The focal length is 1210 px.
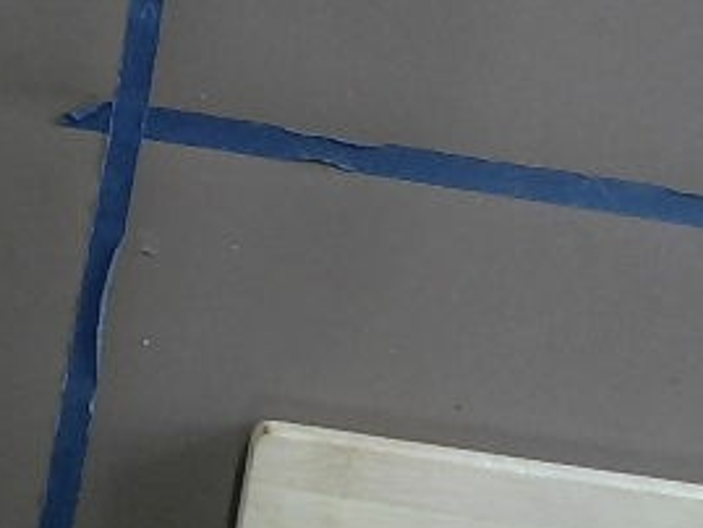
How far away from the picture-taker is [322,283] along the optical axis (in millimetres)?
358

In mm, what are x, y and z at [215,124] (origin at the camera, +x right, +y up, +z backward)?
(-40, 41, -351)

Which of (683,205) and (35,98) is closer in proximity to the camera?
(35,98)

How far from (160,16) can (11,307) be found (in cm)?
9.6

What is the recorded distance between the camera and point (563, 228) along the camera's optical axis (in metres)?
0.365

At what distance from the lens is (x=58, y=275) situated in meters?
0.349

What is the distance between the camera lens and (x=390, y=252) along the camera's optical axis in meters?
0.360

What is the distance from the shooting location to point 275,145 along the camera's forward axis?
0.353 m

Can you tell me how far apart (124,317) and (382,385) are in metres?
0.079

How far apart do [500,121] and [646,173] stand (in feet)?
0.151

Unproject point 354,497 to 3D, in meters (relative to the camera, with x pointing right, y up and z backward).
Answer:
(0.000, -0.065, -0.348)

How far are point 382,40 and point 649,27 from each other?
0.079 m

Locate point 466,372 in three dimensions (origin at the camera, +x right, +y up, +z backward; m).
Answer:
(0.033, -0.032, -0.365)

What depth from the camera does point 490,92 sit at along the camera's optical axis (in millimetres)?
360

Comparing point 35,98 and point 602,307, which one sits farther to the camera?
point 602,307

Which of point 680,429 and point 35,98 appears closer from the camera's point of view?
point 35,98

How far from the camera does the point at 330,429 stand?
14.04 inches

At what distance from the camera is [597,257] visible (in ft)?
1.205

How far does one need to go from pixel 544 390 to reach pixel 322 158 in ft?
0.311

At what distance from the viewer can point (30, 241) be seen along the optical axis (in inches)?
13.66

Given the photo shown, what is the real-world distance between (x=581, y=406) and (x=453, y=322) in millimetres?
45
